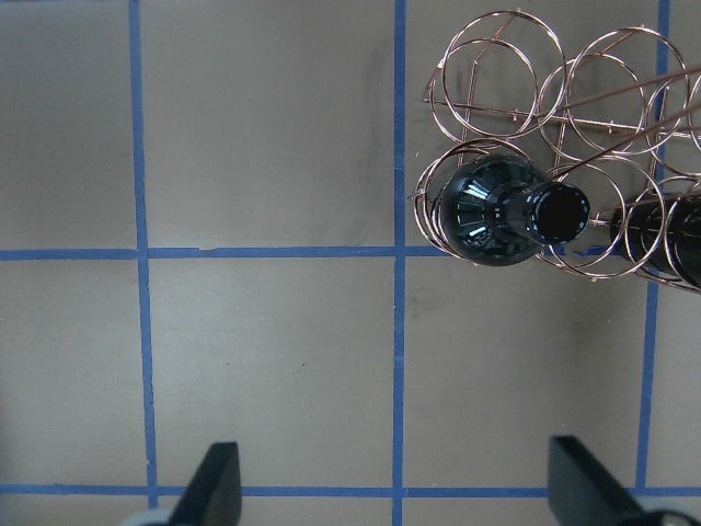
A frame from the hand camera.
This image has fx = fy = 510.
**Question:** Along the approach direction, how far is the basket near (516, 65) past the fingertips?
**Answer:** 13.0 inches

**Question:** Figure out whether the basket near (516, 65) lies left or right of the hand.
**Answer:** Right

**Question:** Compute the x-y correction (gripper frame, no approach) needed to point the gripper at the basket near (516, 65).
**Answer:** Right: 5.4 inches and up: 8.0 inches

